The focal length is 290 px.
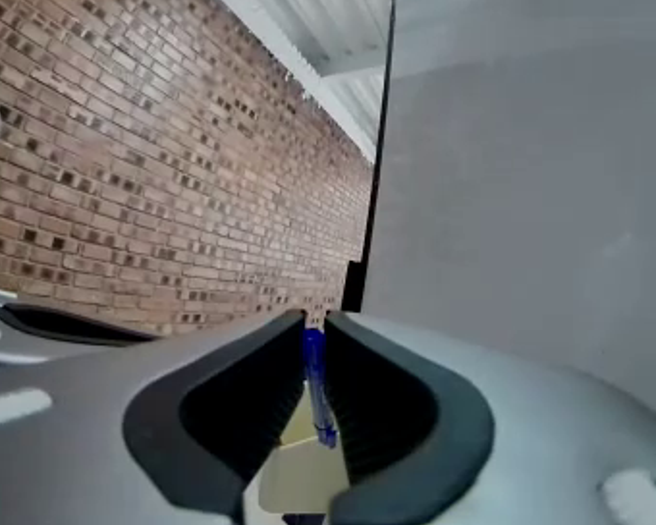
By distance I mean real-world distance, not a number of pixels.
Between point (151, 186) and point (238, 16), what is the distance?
3.925 ft

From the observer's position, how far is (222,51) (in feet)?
4.305

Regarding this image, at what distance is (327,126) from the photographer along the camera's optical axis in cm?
241.2

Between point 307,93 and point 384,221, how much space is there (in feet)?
7.151

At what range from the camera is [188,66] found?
1.167m

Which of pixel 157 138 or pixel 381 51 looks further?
pixel 381 51

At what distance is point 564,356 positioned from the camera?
12.7 cm

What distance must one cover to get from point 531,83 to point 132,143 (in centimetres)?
140.7

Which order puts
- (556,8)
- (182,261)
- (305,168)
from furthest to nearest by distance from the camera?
1. (305,168)
2. (182,261)
3. (556,8)

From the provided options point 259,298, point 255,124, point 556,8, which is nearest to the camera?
point 556,8

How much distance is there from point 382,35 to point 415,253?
243.9 centimetres

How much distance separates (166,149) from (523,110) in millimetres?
1456

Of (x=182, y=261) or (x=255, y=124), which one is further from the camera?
(x=255, y=124)

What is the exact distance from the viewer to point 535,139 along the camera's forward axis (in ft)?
0.486

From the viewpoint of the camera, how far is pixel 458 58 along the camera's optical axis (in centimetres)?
22.8

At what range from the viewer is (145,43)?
37.18 inches

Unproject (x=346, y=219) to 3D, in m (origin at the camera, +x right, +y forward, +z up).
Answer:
(0.188, 2.963, 0.435)

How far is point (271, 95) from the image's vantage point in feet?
5.692

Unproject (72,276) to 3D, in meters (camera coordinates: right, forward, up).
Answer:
(-1.007, 0.976, -0.125)

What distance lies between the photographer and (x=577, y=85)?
11.2cm

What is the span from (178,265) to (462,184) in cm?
147.1

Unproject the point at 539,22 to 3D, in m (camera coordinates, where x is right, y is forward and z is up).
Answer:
(0.151, 0.128, 0.153)

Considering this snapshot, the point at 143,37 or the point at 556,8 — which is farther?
the point at 143,37
